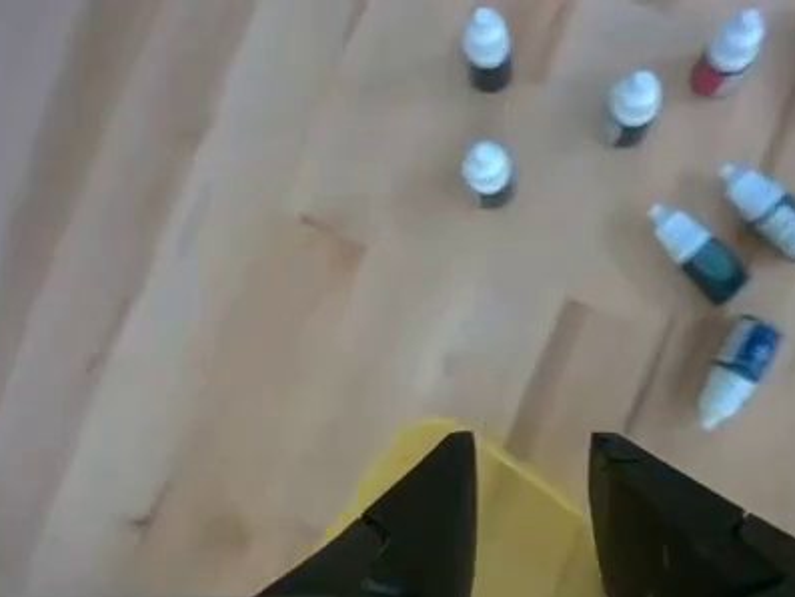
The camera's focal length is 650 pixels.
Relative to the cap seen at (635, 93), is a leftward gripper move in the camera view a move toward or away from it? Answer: away from
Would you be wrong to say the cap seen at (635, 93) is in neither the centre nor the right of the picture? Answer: yes
